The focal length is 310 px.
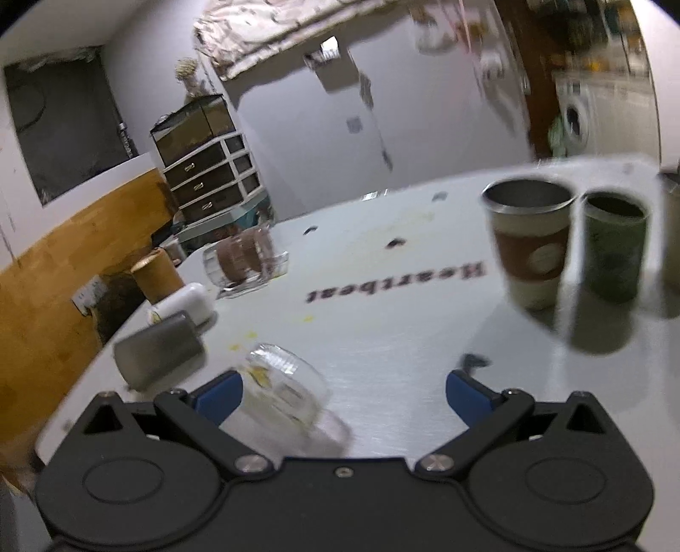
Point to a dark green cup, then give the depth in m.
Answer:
[616, 251], 0.194 m

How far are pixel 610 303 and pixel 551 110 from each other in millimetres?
3259

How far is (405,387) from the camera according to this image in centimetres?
24.2

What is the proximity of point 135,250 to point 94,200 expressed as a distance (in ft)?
1.06

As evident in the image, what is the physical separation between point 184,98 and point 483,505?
64.06 inches

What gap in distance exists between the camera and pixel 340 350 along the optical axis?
0.30m

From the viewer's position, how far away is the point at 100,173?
3.624 feet

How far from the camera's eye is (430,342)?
0.897ft

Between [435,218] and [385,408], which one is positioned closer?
[385,408]

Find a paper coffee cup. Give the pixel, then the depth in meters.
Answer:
[531, 251], 0.214 meters

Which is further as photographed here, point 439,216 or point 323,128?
point 323,128

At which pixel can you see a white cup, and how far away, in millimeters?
(191,299), 421 millimeters

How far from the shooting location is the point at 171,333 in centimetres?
34.9

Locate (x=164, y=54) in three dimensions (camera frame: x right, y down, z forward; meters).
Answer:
(-0.868, -1.139, 0.980)

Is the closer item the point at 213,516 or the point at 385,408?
the point at 213,516

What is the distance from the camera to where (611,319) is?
0.670 ft

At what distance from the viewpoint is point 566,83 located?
1795 mm

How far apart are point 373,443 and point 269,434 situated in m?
0.09

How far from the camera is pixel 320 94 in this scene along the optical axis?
106.5cm

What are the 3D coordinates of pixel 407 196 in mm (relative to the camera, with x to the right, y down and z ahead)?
(120, -191, 592)
